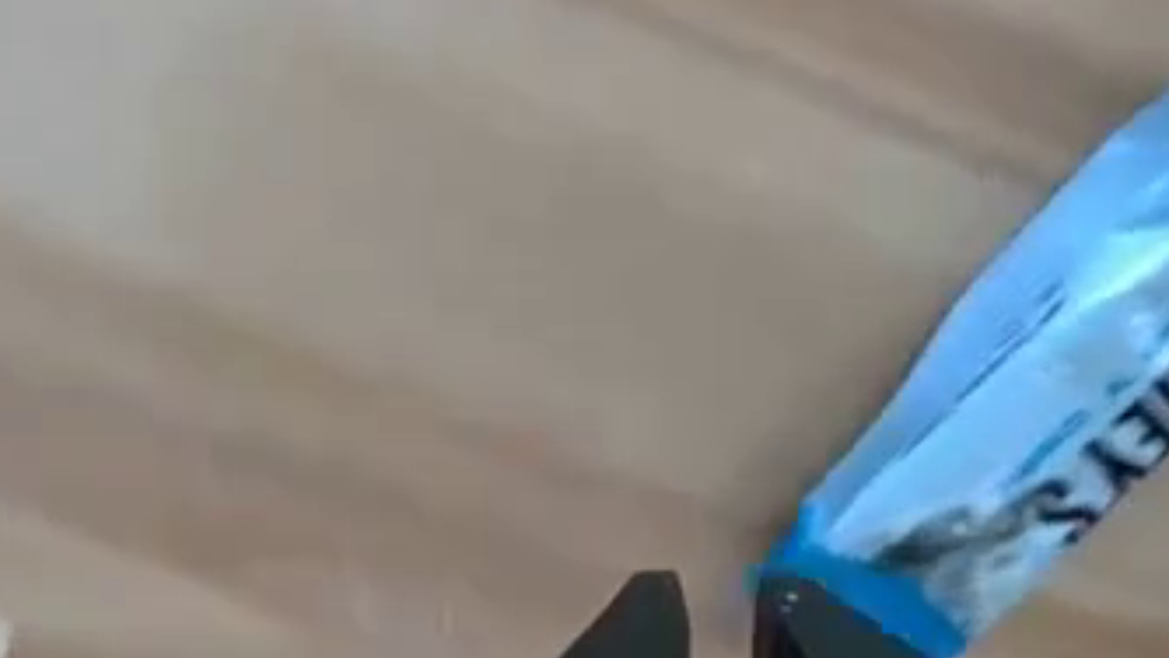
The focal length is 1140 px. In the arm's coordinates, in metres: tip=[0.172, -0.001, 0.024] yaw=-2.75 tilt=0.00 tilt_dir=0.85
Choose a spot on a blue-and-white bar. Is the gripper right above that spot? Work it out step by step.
Blue-and-white bar: at (1121, 320)
Going straight down, the gripper lands at: (708, 467)
Offset right in the picture ≈ 0.042 m
Offset up in the picture ≈ 0.024 m
Picture right, in the arm's axes = (cos(yaw), sin(yaw)) = (cos(-2.75), sin(-2.75)) = (-0.924, -0.382)
Picture up, in the arm's axes = (-sin(yaw), cos(yaw)) = (0.382, -0.924)
Move = offset right × picture right + offset up × picture up = 0.042 × (-0.924, -0.382) + 0.024 × (0.382, -0.924) = (-0.030, -0.038) m
Target = tip + move = (0.172, -0.001) + (-0.030, -0.038) = (0.142, -0.039) m
Distance to move = √((-0.030)² + (-0.038)²) = 0.048 m
Lined up (within 0.02 m)? 0.048 ≥ 0.02, so no
